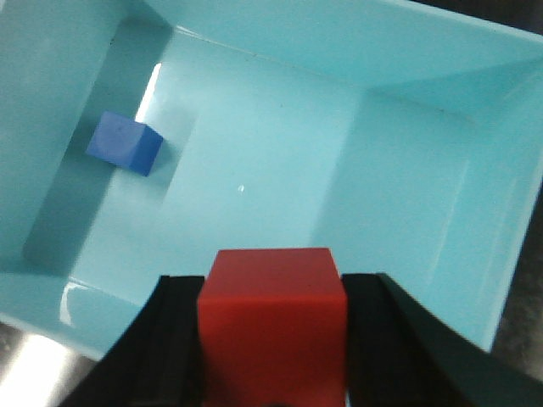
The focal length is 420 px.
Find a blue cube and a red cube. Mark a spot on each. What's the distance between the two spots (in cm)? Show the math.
Blue cube: pixel (124, 142), depth ~ 30.6 cm
Red cube: pixel (271, 326), depth ~ 9.2 cm
Difference in the image plane ~ 12.5 cm
Depth difference = 30.6 - 9.2 = 21.4 cm
Straight-line distance = sqrt(difference in the image plane**2 + depth difference**2) = sqrt(12.5**2 + 21.4**2) = 24.8 cm
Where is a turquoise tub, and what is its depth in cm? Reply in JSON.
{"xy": [407, 51], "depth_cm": 26.6}
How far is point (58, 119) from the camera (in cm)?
32.6
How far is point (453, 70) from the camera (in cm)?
26.9
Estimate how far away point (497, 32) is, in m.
0.227
